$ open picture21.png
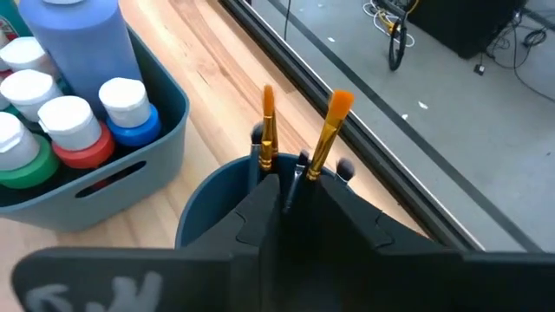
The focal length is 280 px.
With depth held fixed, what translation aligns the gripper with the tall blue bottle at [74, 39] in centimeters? I'd say 12.4cm left and 6.3cm up.
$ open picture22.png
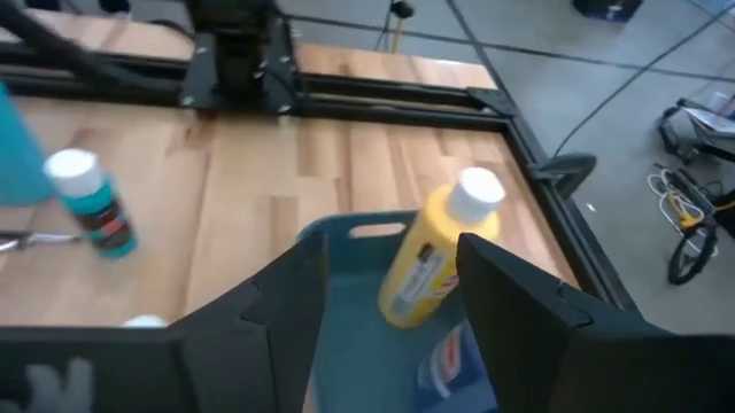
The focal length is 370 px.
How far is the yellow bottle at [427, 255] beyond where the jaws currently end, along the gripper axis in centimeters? Approx. 11.9cm.
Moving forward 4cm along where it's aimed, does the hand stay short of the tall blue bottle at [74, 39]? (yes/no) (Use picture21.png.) Yes
